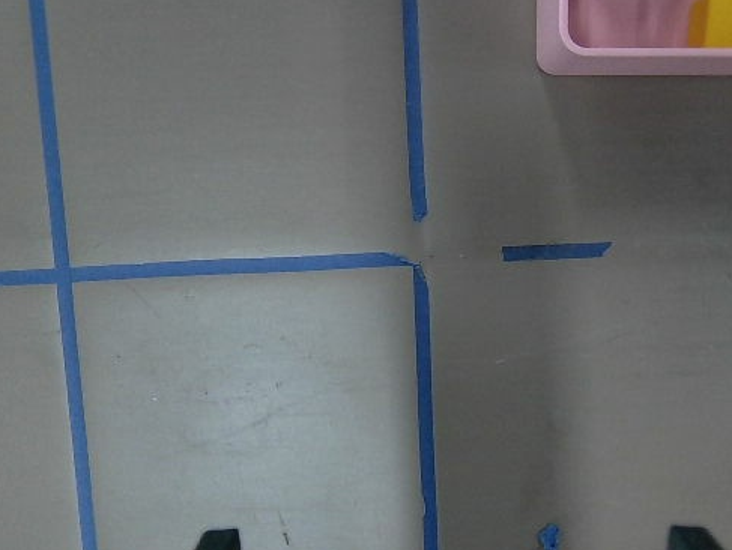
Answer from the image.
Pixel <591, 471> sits 48.5 cm from the camera.
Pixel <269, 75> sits 46.4 cm from the camera.
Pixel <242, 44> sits 46.2 cm from the camera.
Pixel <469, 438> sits 48.5 cm from the camera.
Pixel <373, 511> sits 49.3 cm from the camera.
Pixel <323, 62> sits 46.2 cm from the camera.
